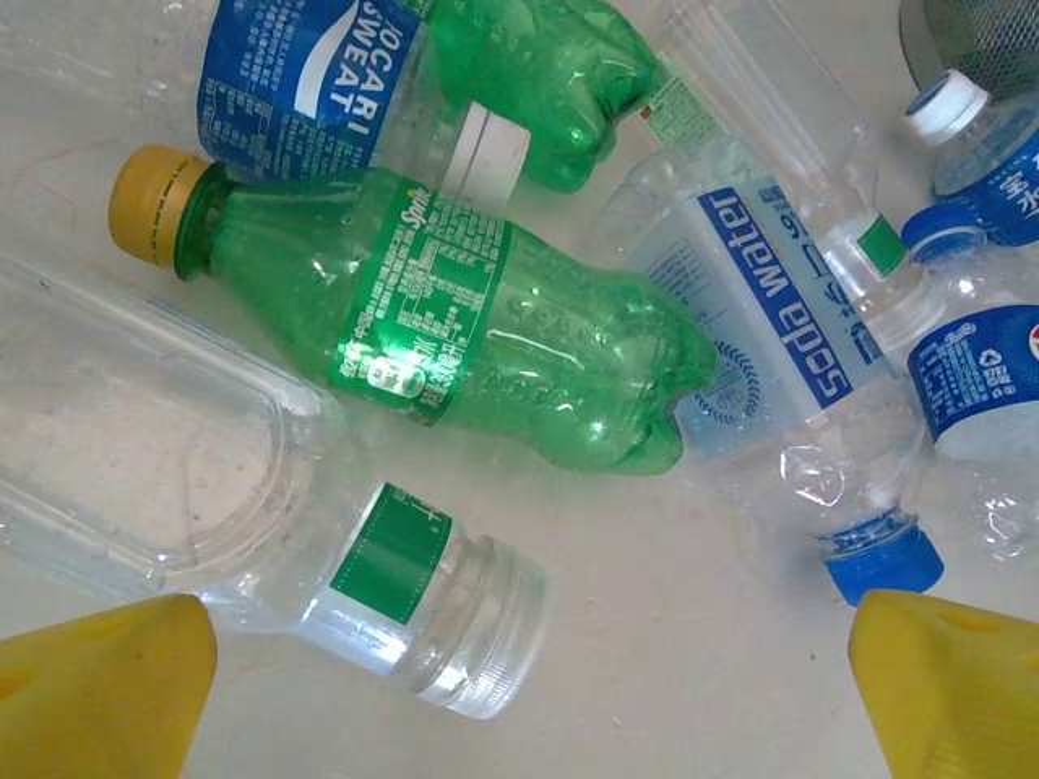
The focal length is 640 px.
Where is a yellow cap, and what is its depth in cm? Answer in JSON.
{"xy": [156, 179], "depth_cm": 15.2}
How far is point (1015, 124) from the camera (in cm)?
30.5
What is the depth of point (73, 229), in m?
0.184
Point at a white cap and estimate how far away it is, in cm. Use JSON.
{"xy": [947, 106], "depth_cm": 30.8}
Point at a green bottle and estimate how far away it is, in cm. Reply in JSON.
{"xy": [416, 304], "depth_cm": 15.0}
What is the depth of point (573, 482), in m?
0.212
